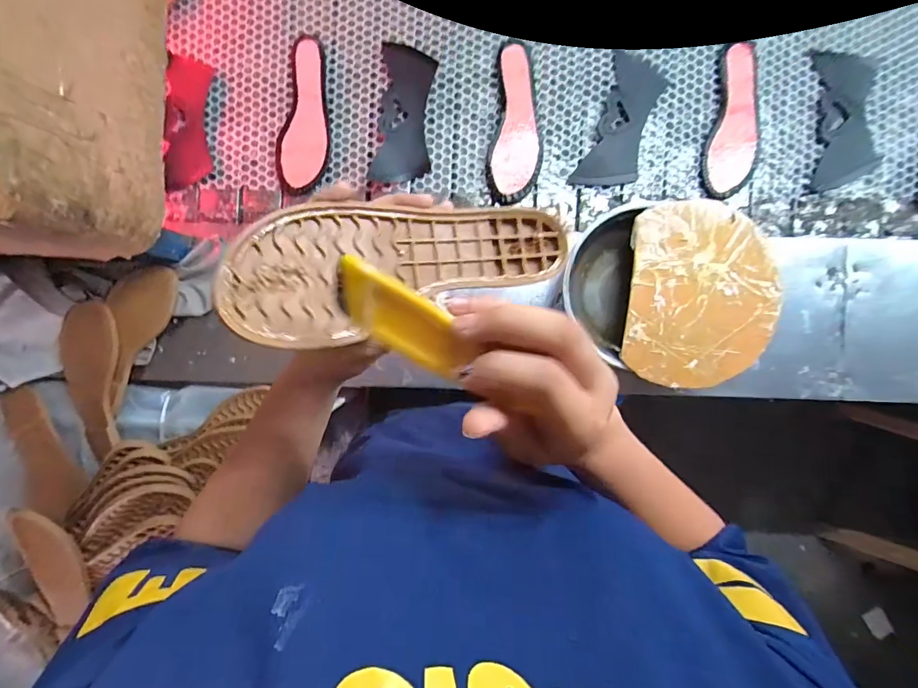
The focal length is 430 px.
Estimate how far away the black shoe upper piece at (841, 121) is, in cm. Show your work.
Edge pixels: (834, 51), (833, 189)
Physical size ≈ 21.4 cm
Size in pixels = sqrt((834 - 833)^2 + (189 - 51)^2) = 138 px
Depth = focal length * physical size / size in pixels = 430 * 21.4 / 138 = 66.7 cm
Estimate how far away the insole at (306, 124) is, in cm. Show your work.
Edge pixels: (315, 38), (297, 194)
Physical size ≈ 24.3 cm
Size in pixels = sqrt((315 - 297)^2 + (194 - 38)^2) = 157 px
Depth = focal length * physical size / size in pixels = 430 * 24.3 / 157 = 66.6 cm
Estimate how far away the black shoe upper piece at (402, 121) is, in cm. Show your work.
Edge pixels: (410, 47), (394, 183)
Physical size ≈ 21.4 cm
Size in pixels = sqrt((410 - 394)^2 + (183 - 47)^2) = 137 px
Depth = focal length * physical size / size in pixels = 430 * 21.4 / 137 = 67.2 cm
